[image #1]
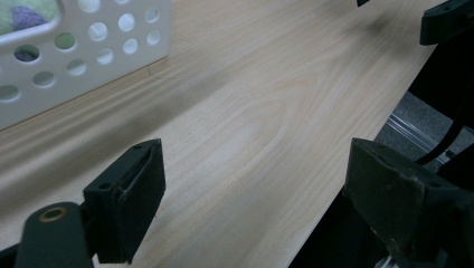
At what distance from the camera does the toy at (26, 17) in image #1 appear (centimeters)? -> 11.3 centimeters.
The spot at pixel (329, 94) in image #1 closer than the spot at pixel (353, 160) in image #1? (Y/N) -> N.
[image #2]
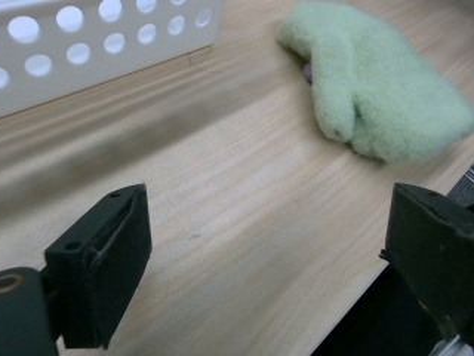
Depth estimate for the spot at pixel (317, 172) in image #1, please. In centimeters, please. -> 14.5 centimeters.
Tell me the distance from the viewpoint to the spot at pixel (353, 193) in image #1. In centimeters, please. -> 8.8 centimeters.
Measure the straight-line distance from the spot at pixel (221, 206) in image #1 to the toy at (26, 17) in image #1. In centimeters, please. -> 13.0 centimeters.
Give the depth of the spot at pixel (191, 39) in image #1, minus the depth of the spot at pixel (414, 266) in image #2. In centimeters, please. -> 10.1 centimeters.
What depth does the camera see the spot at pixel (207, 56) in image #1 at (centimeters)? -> 17.6 centimeters.
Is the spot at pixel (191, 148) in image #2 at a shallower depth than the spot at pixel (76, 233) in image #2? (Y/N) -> N.
